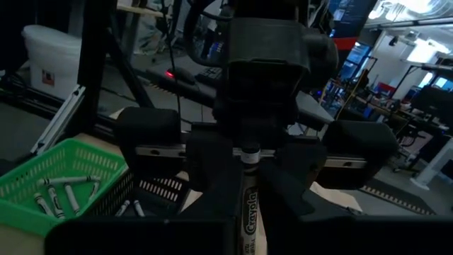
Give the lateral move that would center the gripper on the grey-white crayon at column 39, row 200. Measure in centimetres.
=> Left 28.3 cm.
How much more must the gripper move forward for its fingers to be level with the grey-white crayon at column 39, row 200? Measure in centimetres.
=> About 17.4 cm.
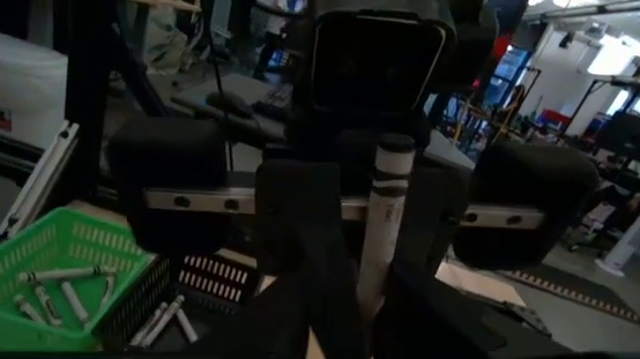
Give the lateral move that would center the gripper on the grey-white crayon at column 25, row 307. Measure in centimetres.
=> Left 27.1 cm.
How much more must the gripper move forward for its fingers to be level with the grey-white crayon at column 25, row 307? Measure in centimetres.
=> About 18.5 cm.
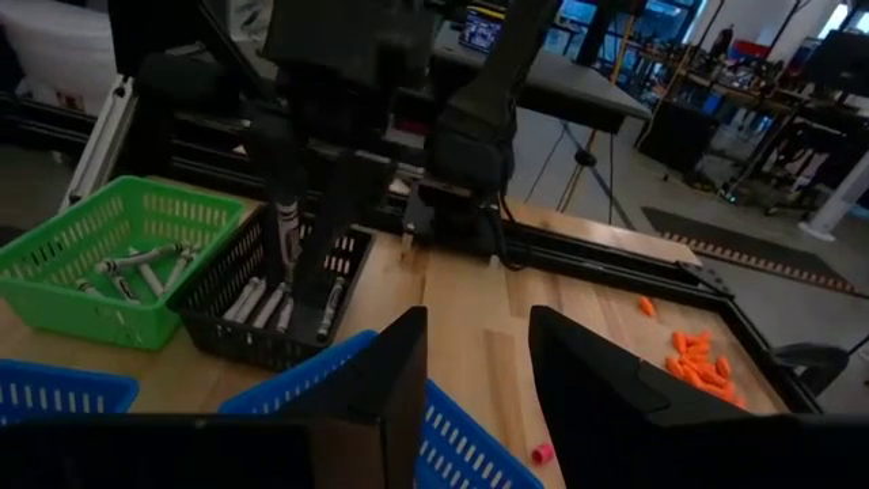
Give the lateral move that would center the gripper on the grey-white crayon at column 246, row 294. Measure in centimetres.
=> Left 17.6 cm.
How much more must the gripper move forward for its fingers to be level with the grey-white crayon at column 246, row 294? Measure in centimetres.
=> About 24.3 cm.
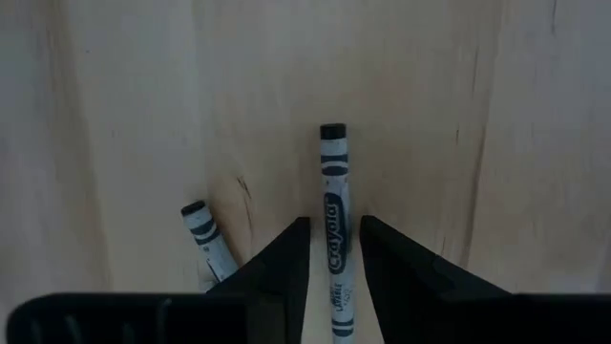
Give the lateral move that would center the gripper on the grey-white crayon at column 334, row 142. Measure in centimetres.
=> Left 0.3 cm.
